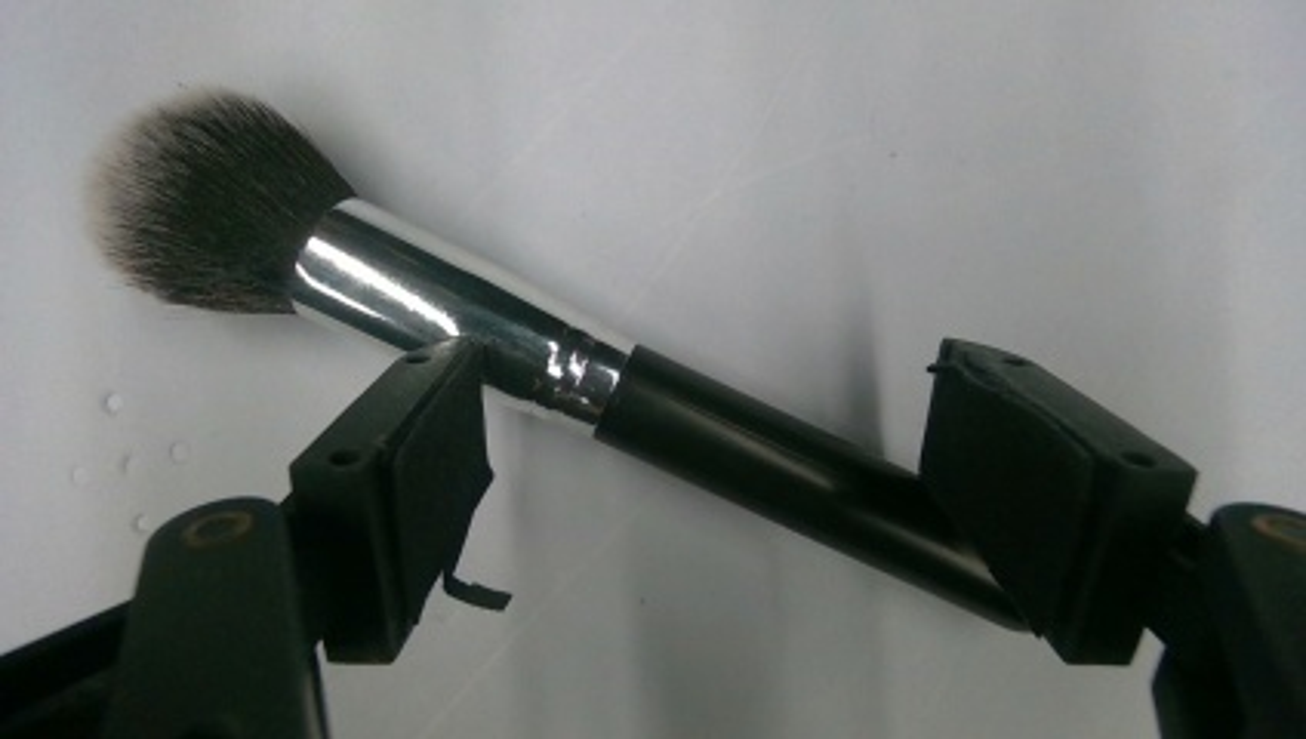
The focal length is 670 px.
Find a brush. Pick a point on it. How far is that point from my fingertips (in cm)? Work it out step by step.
Where the fingertips would meet: at (704, 420), depth ≈ 11.2 cm
Brush: at (241, 232), depth ≈ 10.1 cm
Ahead = object depth − fingertip depth = 10.1 − 11.2 = -1.1 cm
Right of the fingertips ≈ -7.1 cm
Down from the fingertips ≈ -2.9 cm
Straight-line distance = √(ahead² + right² + down²) = √((-1.1)² + (-7.1)² + (-2.9)²) = 7.7 cm
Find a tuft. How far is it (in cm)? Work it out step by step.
Position in the image: (220, 186)
Edges: (164, 297), (266, 107)
Span in the image = √((266 − 164)² + (297 − 107)²) = 216 px
Physical span ≈ 3.4 cm
Depth = focal length × physical span / span in the image = 670 × 3.4 / 216 = 10.5 cm
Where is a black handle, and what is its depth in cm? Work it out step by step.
Position in the image: (688, 423)
Edges: (807, 533), (848, 443)
Span in the image = √((848 − 807)² + (533 − 443)²) = 99 px
Physical span ≈ 1.5 cm
Depth = focal length × physical span / span in the image = 670 × 1.5 / 99 = 10.2 cm
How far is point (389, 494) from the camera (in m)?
0.067
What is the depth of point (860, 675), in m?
0.116
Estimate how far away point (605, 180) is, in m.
0.113
